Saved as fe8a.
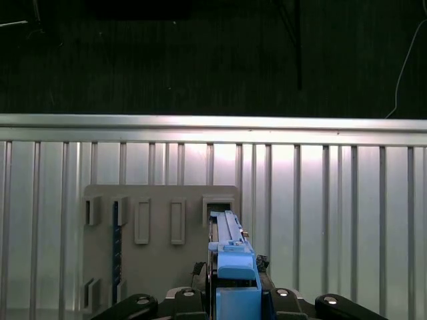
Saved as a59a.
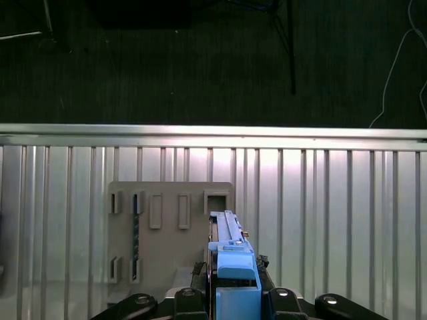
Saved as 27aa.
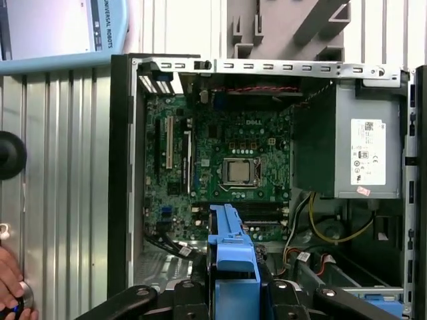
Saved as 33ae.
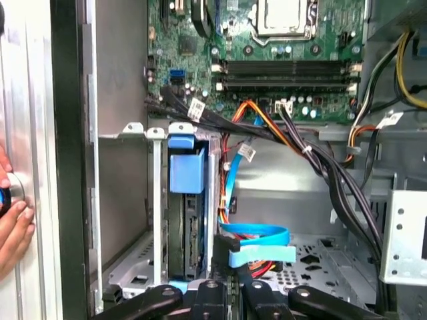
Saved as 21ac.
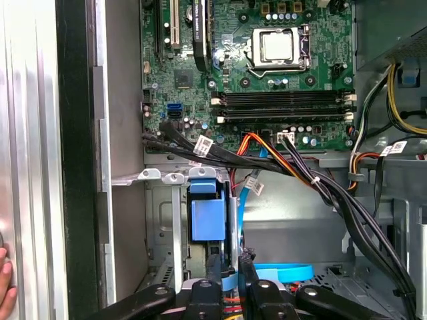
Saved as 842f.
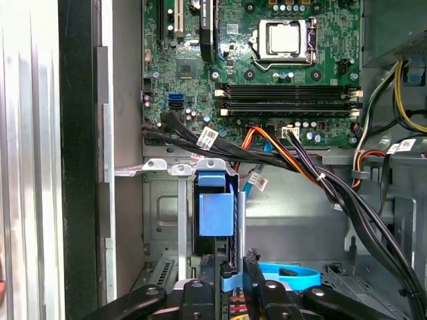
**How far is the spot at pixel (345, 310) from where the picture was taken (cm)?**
9.1

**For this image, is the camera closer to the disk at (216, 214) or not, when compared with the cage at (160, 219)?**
yes

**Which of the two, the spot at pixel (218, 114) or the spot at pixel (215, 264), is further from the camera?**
spot at pixel (218, 114)

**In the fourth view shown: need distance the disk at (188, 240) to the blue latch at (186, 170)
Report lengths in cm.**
5.3

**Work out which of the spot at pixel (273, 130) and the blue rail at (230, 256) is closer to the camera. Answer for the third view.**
blue rail at (230, 256)

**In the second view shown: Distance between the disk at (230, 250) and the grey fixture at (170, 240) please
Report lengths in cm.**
31.2

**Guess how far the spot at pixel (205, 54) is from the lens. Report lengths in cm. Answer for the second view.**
126.6

